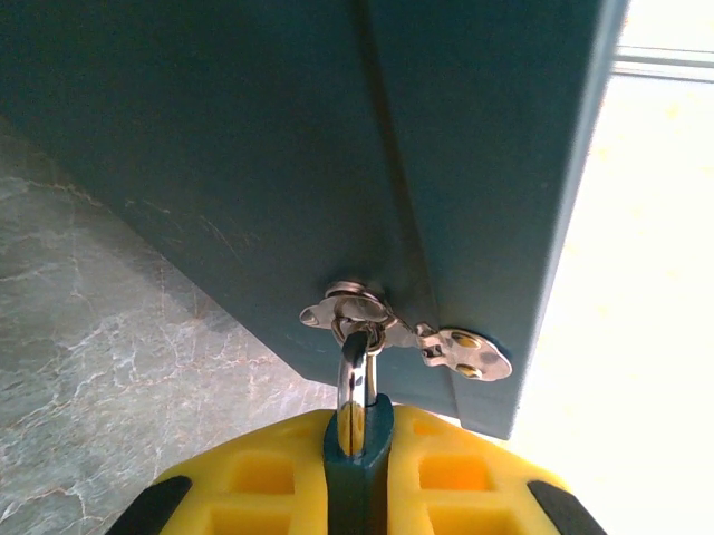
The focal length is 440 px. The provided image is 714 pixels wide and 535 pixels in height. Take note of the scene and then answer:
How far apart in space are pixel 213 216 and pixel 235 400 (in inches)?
4.55

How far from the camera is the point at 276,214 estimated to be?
6.6 centimetres

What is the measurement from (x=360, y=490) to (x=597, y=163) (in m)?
0.680

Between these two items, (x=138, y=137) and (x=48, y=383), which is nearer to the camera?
(x=138, y=137)

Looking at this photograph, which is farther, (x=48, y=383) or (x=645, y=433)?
(x=645, y=433)

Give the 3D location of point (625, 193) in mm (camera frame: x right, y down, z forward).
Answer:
(377, -104, 599)

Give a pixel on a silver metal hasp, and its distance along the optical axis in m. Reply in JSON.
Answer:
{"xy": [446, 344], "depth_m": 0.075}

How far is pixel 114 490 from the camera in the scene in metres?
0.131

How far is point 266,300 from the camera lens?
99mm

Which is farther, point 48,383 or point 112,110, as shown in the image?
point 48,383

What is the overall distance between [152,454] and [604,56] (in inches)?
6.14

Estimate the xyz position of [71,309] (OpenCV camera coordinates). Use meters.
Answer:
(-0.066, 0.010, 0.102)

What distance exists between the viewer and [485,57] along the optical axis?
34 millimetres

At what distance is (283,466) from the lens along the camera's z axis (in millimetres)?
69

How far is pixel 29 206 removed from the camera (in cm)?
8.8

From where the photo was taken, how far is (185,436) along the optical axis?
0.152 metres

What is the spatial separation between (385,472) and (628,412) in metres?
0.622

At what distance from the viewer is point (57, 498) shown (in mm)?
115
